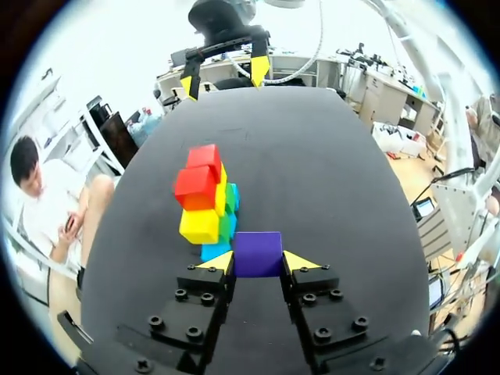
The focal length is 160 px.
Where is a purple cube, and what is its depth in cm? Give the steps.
Pixel: (257, 253)
Endpoints: (234, 255), (282, 255)
Apparent span = 282 - 234 = 48 px
Actual span ≈ 3.0 cm
Depth = focal length × actual span / apparent span = 160 × 3.0 / 48 = 10.0 cm
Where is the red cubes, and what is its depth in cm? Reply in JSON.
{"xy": [199, 176], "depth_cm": 14.0}
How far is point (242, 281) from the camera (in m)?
0.189
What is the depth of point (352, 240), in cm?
20.6
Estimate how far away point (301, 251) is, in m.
0.207
